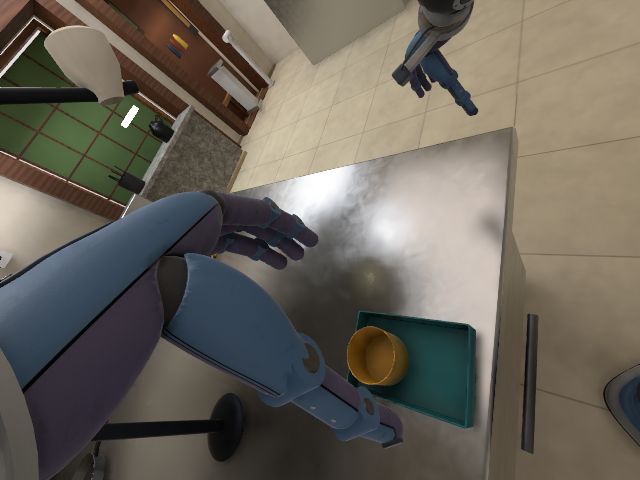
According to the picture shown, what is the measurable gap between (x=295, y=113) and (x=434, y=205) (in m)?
3.459

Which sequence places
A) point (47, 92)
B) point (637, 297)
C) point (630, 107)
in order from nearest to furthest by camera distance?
point (47, 92), point (637, 297), point (630, 107)

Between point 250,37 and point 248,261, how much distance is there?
5.223 m

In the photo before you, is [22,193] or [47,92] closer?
[47,92]

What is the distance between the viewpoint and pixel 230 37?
4.185 meters

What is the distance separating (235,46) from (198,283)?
537.7 cm

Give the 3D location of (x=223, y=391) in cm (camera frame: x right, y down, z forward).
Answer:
(-34.7, 54.5, 97.1)

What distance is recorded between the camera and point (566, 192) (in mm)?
1338

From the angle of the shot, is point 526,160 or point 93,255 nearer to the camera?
point 93,255

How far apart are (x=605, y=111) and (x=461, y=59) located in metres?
1.161

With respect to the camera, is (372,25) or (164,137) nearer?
(372,25)

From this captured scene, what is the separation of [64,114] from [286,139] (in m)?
2.610

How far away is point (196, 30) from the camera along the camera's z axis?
425.8 cm

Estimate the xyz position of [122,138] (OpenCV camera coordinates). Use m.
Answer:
(-2.636, -1.355, 3.605)

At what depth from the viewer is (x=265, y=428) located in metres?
0.792

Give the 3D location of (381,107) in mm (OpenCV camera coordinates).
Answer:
(583, -1256, 2561)

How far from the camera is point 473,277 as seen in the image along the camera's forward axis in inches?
23.94

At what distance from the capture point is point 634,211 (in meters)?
1.154

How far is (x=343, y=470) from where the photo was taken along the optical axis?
612 millimetres

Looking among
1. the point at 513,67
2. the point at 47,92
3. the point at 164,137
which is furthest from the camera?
the point at 164,137

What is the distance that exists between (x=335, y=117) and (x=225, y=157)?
1.884m

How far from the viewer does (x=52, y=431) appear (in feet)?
0.166

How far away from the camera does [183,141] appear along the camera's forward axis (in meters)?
3.591
